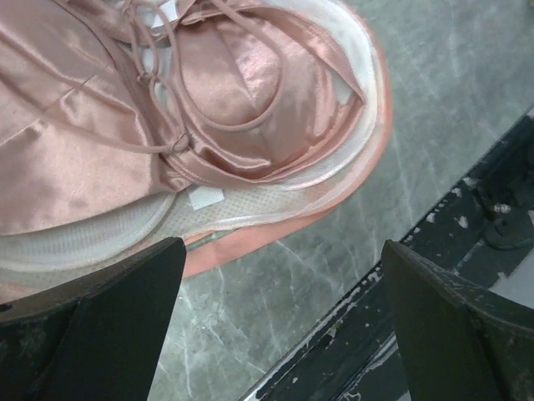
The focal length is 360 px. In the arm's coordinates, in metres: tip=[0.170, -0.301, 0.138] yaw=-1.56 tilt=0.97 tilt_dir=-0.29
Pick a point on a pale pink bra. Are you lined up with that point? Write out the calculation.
Pale pink bra: pixel (90, 129)
Where the gripper would land if it went straight down: (224, 230)
Gap right in the image ≈ -0.081 m
Gap up in the image ≈ 0.059 m
Image right, in the arm's axes = (cos(yaw), sin(yaw)) = (cos(-1.56), sin(-1.56)) = (0.011, -1.000)
Image up, in the arm's axes = (-sin(yaw), cos(yaw)) = (1.000, 0.011)
Move = gap right × image right + gap up × image up = -0.081 × (0.011, -1.000) + 0.059 × (1.000, 0.011) = (0.058, 0.082) m
New position = tip + move = (0.170, -0.301) + (0.058, 0.082) = (0.228, -0.219) m
Length of the move = √(0.058² + 0.082²) = 0.100 m
Lined up (within 0.02 m)? 0.100 ≥ 0.02, so no
